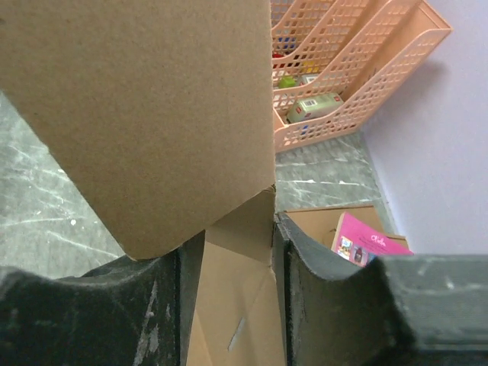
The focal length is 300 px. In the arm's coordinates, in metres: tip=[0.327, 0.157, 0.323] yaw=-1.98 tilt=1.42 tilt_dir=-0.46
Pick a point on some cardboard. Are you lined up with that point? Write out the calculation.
Cardboard: at (145, 94)
Spot straight below the gripper: (243, 214)
Error right in the image: about -0.047 m
Error up in the image: about -0.010 m (as if seen from straight overhead; perspective puts the point's pixel above the landing spot)
Image right, in the arm's axes = (cos(yaw), sin(yaw)) = (cos(-1.98), sin(-1.98)) = (-0.398, -0.917)
Image up, in the arm's axes = (-sin(yaw), cos(yaw)) = (0.917, -0.398)
Move = error right * image right + error up * image up = -0.047 * (-0.398, -0.917) + (-0.010) * (0.917, -0.398) = (0.010, 0.047) m
Goal = tip + move = (0.327, 0.157) + (0.010, 0.047) = (0.337, 0.204) m
Distance to move = sqrt(0.010^2 + 0.047^2) = 0.048 m
Lined up (within 0.02 m)? 0.048 >= 0.02, so no
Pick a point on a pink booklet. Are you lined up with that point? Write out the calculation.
Pink booklet: at (358, 243)
Spot straight below the gripper: (243, 214)
Error right in the image: about 0.240 m
Error up in the image: about 0.080 m (as if seen from straight overhead; perspective puts the point's pixel below the landing spot)
Image right, in the arm's axes = (cos(yaw), sin(yaw)) = (cos(-1.98), sin(-1.98)) = (-0.398, -0.917)
Image up, in the arm's axes = (-sin(yaw), cos(yaw)) = (0.917, -0.398)
Move = error right * image right + error up * image up = 0.240 * (-0.398, -0.917) + 0.080 * (0.917, -0.398) = (-0.022, -0.252) m
Goal = tip + move = (0.327, 0.157) + (-0.022, -0.252) = (0.305, -0.095) m
Distance to move = sqrt((-0.022)^2 + (-0.252)^2) = 0.253 m
Lined up (within 0.02 m)? 0.253 >= 0.02, so no
